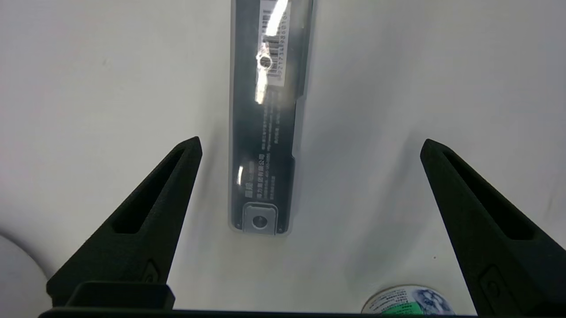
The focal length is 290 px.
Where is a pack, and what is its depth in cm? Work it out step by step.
Position in the image: (262, 132)
Edges: (229, 116), (301, 117)
Size in the image = sqrt((301 - 229)**2 + (117 - 116)**2) = 72 px
True size ~ 3.5 cm
Distance from the camera = focal length * true size / size in the image = 290 * 3.5 / 72 = 14.1 cm
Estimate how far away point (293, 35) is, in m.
0.13
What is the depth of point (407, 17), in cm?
13.6
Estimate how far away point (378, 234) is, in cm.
17.2
